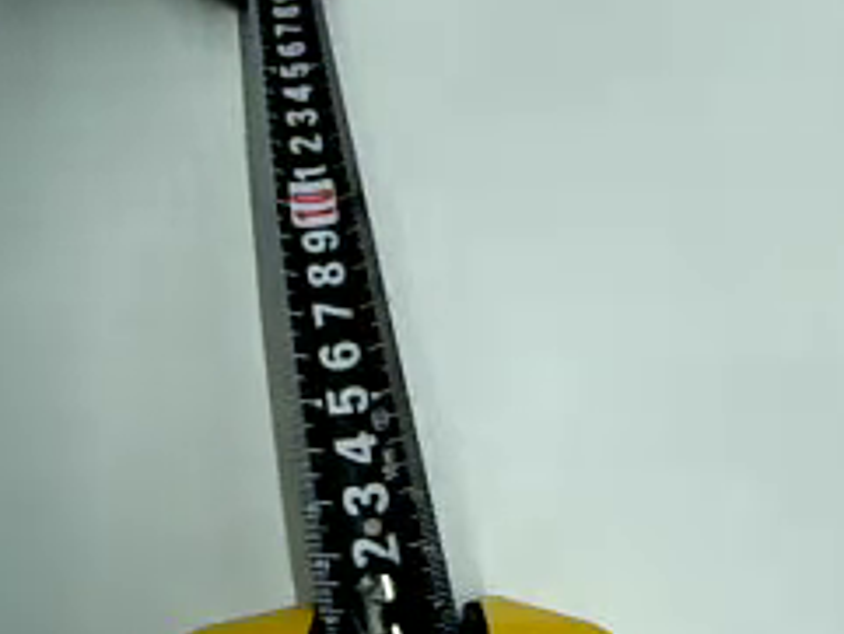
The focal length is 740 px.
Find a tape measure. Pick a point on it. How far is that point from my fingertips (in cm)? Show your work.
Where the fingertips would meet: at (421, 576), depth ≈ 12.5 cm
Tape measure: at (355, 467), depth ≈ 13.5 cm
Forward = object depth - fingertip depth = 13.5 - 12.5 = 1.0 cm
Right of the fingertips ≈ -1.2 cm
Down from the fingertips ≈ -1.9 cm
Straight-line distance = sqrt(forward^2 + right^2 + down^2) = sqrt(1.0^2 + (-1.2)^2 + (-1.9)^2) = 2.5 cm
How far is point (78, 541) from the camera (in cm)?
13.4
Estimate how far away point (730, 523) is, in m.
0.129
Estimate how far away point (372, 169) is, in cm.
19.0
